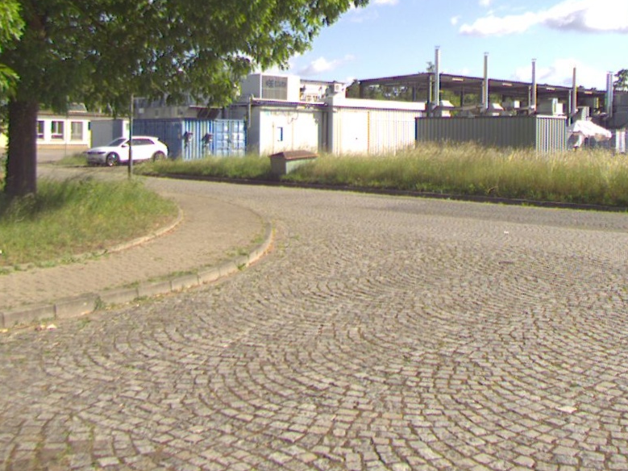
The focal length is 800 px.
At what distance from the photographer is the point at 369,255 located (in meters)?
10.9

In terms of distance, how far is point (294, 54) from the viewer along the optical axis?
14.3m

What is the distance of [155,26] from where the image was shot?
12.5 m

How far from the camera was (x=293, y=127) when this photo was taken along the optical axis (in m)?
52.5

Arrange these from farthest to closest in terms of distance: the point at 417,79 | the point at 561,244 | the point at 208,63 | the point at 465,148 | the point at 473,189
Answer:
1. the point at 417,79
2. the point at 465,148
3. the point at 473,189
4. the point at 208,63
5. the point at 561,244

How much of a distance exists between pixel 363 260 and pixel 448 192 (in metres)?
14.1

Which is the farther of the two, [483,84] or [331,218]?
[483,84]

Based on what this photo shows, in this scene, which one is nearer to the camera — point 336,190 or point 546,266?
point 546,266

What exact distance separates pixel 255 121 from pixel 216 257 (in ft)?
137

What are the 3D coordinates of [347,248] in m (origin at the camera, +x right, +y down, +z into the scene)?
(0.47, 0.17, 11.44)

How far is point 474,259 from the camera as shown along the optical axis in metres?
10.4

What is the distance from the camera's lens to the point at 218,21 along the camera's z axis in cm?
950

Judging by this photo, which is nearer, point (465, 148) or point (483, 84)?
point (465, 148)

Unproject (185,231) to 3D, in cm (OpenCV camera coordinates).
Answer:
(-195, -6, 1223)

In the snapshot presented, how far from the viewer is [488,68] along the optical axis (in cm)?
7128

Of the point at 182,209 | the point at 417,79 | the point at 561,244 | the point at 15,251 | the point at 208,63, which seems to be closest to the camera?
the point at 15,251

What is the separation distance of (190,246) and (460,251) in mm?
3743

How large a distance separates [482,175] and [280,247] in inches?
531

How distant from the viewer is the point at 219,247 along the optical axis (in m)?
10.6

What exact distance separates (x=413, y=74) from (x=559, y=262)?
60736mm

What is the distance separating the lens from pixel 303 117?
53080 mm

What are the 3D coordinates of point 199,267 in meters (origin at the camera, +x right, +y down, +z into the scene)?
(-1.26, 0.33, 8.91)

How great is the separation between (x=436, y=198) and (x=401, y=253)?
35.9ft
